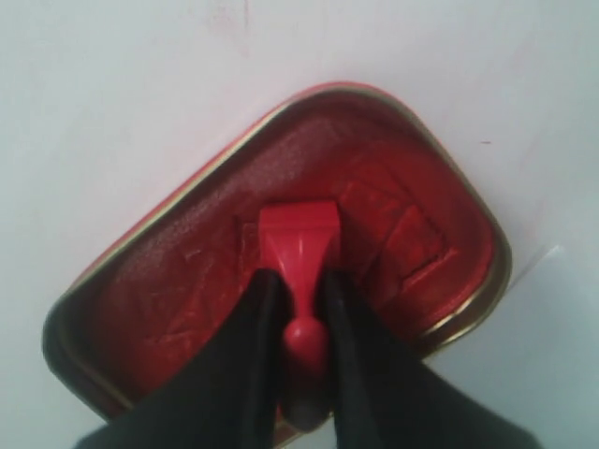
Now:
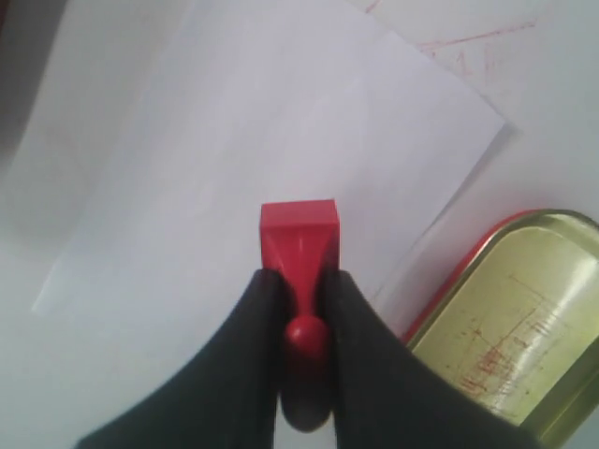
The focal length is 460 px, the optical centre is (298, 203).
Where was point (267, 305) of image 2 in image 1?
on the gripper
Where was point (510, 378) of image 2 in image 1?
out of view
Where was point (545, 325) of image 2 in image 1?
out of view
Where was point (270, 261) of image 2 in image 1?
moved
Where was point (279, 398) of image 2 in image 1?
on the gripper
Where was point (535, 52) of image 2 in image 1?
out of view
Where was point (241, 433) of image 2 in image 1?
on the gripper
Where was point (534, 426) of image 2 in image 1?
out of view
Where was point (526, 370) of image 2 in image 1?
out of view
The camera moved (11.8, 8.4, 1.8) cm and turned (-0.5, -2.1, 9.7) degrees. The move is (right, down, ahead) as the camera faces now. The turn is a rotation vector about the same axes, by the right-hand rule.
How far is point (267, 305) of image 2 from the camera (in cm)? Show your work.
Same point in image 1: it moves with the camera, so can't triangulate
Estimated depth ≈ 9.7 cm
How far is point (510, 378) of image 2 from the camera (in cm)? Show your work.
Same point in image 1: out of view, so can't triangulate
Estimated depth ≈ 19.1 cm
